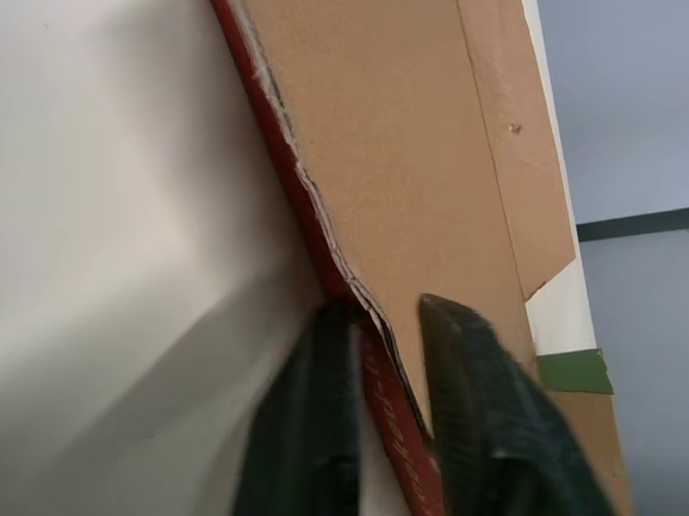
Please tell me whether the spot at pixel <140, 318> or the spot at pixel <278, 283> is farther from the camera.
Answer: The spot at pixel <278, 283> sits farther back.
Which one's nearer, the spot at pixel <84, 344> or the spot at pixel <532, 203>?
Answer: The spot at pixel <84, 344>.
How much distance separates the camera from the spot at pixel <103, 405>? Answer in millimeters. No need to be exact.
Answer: That's 72 millimeters.
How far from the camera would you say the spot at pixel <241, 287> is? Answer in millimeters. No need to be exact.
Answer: 93 millimeters, roughly.
